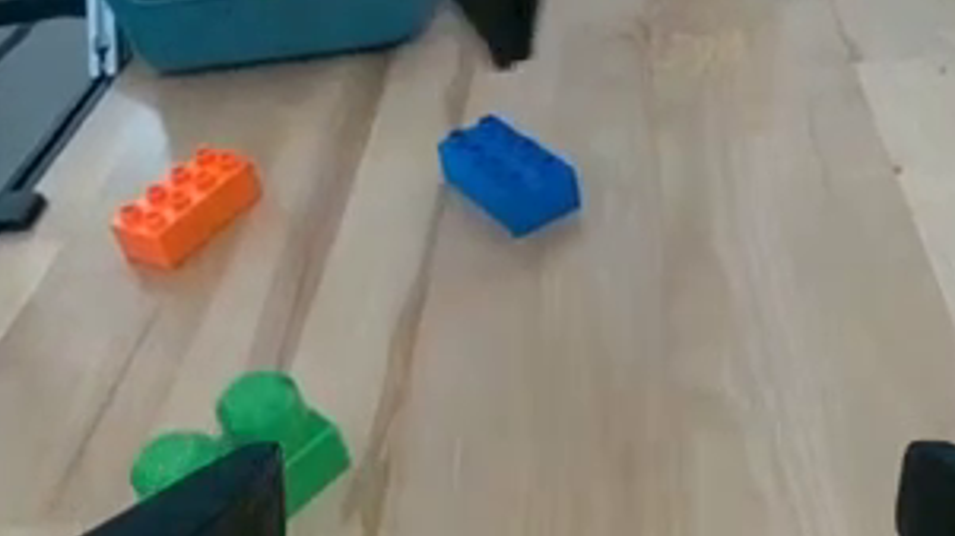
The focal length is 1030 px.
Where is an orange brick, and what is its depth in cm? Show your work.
Pixel: (204, 195)
Endpoints: (125, 255), (249, 161)
Span in pixels = √((249 - 125)² + (255 - 161)²) = 156 px
Physical span ≈ 6.7 cm
Distance = focal length · physical span / span in pixels = 1030 · 6.7 / 156 = 44.2 cm
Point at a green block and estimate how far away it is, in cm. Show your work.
Pixel: (268, 413)
Endpoints: (236, 383), (326, 486)
Span in pixels = √((326 - 236)² + (486 - 383)²) = 137 px
Physical span ≈ 4.3 cm
Distance = focal length · physical span / span in pixels = 1030 · 4.3 / 137 = 32.3 cm
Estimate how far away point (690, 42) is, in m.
0.513
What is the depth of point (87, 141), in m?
0.550
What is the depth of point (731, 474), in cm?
30.1
